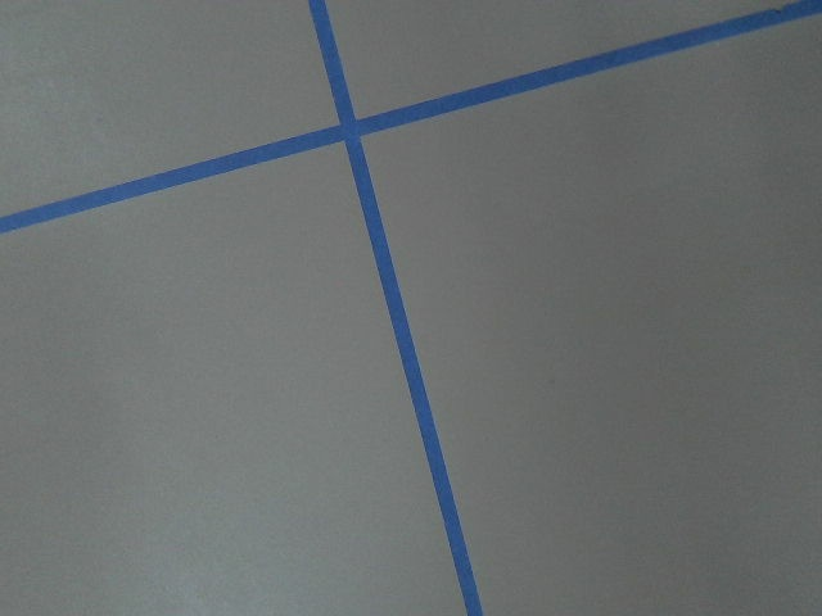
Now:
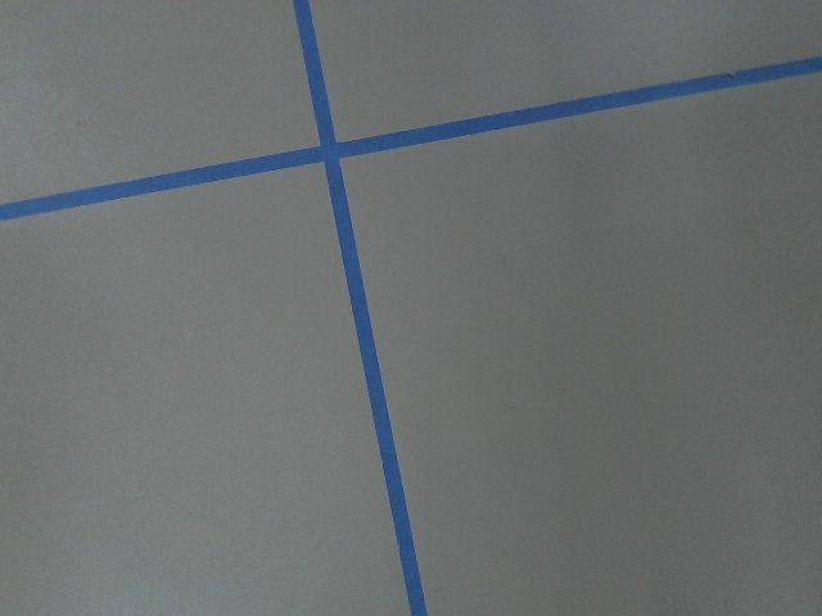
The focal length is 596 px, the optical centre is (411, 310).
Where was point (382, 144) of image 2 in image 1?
[402, 117]
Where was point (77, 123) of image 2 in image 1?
[98, 121]
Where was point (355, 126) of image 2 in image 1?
[373, 101]
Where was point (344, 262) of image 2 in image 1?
[372, 243]
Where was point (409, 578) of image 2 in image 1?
[455, 551]
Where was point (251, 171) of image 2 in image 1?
[272, 156]
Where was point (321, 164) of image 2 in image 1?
[342, 144]
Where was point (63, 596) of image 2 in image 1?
[129, 576]
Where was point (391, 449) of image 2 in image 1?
[430, 427]
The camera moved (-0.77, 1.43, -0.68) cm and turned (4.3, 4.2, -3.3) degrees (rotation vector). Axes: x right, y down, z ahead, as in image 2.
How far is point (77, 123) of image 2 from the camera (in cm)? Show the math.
Same point in image 1: (98, 121)
Lens distortion: small
Corrected for the turn = (98, 121) rotated by (-4.3, -4.2, 3.3) degrees = (58, 143)
Parallax in y = 143 - 123 = 20 px
Pixels from centre = 143 - 310 = -167 px
Depth = (focal length * move down - pixels from centre * move ahead) / parallax = (596 * 1.43 - (-167) * (-0.68)) / 20 = (852.28 - 113.56) / 20 = 738.72 / 20 = 36.9 cm
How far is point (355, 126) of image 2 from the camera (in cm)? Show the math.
Same point in image 1: (373, 101)
Lens distortion: small
Corrected for the turn = (373, 101) rotated by (-4.3, -4.2, 3.3) degrees = (341, 146)
Parallax in y = 146 - 126 = 20 px
Pixels from centre = 146 - 310 = -164 px
Depth = (focal length * move down - pixels from centre * move ahead) / parallax = (596 * 1.43 - (-164) * (-0.68)) / 20 = (852.28 - 111.52) / 20 = 740.76 / 20 = 37.0 cm
